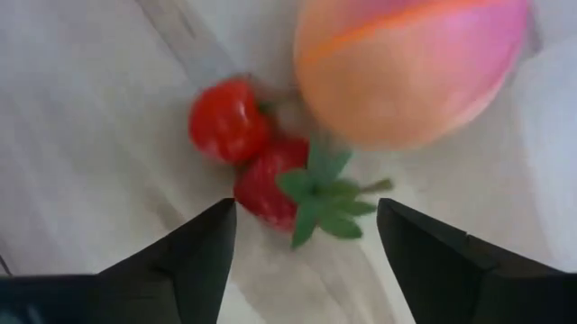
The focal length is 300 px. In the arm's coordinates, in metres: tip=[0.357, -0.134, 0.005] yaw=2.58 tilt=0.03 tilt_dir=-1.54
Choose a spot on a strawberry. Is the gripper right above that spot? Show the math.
Strawberry: at (291, 190)
Where the gripper would land: (315, 211)
Gap right in the image ≈ -0.009 m
Gap up in the image ≈ 0.011 m
Image right, in the arm's axes = (cos(yaw), sin(yaw)) = (cos(2.58), sin(2.58)) = (-0.846, 0.533)
Image up, in the arm's axes = (-sin(yaw), cos(yaw)) = (-0.533, -0.846)
Move = gap right · image right + gap up · image up = -0.009 · (-0.846, 0.533) + 0.011 · (-0.533, -0.846) = (0.002, -0.014) m
Target = tip + move = (0.357, -0.134) + (0.002, -0.014) = (0.359, -0.148) m
Distance to move = √(0.002² + (-0.014)²) = 0.014 m
Lined up (within 0.02 m)? 0.014 < 0.02, so yes
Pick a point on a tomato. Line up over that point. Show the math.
Tomato: at (229, 126)
Where the gripper would land: (315, 211)
Gap right in the image ≈ -0.028 m
Gap up in the image ≈ 0.033 m
Image right, in the arm's axes = (cos(yaw), sin(yaw)) = (cos(2.58), sin(2.58)) = (-0.846, 0.533)
Image up, in the arm's axes = (-sin(yaw), cos(yaw)) = (-0.533, -0.846)
Move = gap right · image right + gap up · image up = -0.028 · (-0.846, 0.533) + 0.033 · (-0.533, -0.846) = (0.006, -0.043) m
Target = tip + move = (0.357, -0.134) + (0.006, -0.043) = (0.363, -0.177) m
Distance to move = √(0.006² + (-0.043)²) = 0.043 m
Already lined up (within 0.02 m)? 0.043 ≥ 0.02, so no
